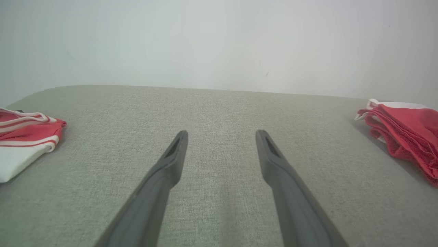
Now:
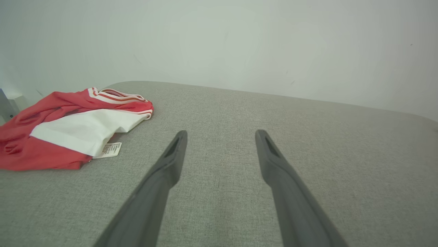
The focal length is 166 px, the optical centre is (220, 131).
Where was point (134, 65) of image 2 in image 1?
[71, 64]
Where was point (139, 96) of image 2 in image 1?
[37, 116]
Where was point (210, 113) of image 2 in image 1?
[154, 129]
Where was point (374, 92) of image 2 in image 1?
[352, 80]
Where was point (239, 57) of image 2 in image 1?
[201, 47]
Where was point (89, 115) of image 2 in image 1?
out of view
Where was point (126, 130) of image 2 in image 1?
[7, 178]
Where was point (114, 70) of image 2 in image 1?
[46, 74]
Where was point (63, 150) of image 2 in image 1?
out of view
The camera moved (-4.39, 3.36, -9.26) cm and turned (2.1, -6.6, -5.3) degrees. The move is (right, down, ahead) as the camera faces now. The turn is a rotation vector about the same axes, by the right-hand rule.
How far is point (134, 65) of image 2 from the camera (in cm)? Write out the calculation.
In image 1: (71, 64)
Lens distortion: too large to triangulate
Depth ≈ 60.9 cm
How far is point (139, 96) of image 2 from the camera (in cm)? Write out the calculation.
In image 1: (37, 116)
Lens distortion: too large to triangulate
Depth ≈ 31.2 cm
